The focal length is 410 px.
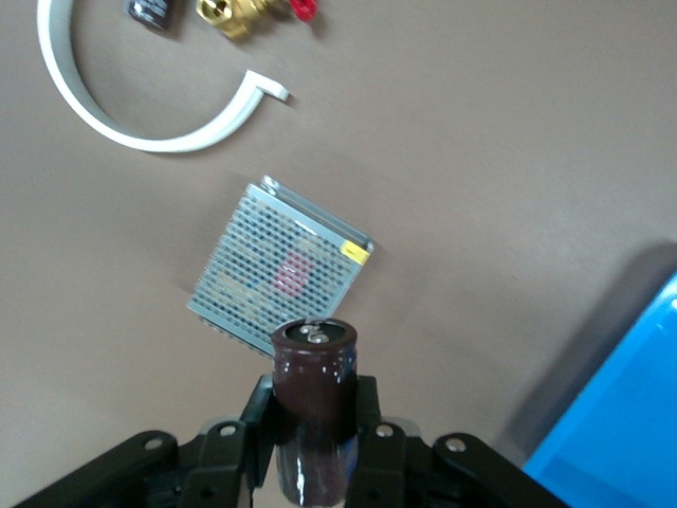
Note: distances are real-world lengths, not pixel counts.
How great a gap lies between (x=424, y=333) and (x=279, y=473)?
0.22m

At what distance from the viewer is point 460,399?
1.195 ft

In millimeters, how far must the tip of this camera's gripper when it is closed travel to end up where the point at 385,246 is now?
193

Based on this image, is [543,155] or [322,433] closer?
[322,433]

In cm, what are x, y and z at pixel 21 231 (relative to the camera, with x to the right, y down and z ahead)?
(-27.3, -2.3, 34.6)

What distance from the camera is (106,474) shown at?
96mm

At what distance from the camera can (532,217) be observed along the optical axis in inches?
12.88

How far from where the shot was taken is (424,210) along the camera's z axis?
12.96 inches

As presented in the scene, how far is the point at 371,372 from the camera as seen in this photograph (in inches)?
14.24

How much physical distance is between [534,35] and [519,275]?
0.18m

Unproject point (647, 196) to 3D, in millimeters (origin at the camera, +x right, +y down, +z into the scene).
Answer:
(241, -49, 320)

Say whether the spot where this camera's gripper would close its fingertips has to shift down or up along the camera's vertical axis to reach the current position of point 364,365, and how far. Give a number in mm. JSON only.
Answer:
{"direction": "down", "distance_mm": 32}

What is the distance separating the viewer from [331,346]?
136 mm

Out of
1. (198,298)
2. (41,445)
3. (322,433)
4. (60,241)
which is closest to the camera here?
(322,433)

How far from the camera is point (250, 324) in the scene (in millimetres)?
319

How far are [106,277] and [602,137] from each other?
1.379 feet

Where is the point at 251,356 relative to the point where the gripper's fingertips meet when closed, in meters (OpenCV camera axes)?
(-0.070, 0.024, 0.198)

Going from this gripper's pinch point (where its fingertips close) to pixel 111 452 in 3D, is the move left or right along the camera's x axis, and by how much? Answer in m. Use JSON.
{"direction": "left", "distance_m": 0.050}

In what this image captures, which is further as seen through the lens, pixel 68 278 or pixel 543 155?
pixel 68 278

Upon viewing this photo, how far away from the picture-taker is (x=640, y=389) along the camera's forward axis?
352 millimetres

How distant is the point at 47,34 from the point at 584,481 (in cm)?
57.3

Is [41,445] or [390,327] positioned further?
[41,445]

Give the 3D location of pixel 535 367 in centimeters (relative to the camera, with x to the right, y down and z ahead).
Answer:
(16.9, 9.5, 35.5)

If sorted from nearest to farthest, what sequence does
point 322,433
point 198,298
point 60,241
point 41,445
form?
point 322,433
point 198,298
point 60,241
point 41,445

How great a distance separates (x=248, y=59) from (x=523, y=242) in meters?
0.26

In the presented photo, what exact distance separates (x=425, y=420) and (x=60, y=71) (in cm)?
40.6

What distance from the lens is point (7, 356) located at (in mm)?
372
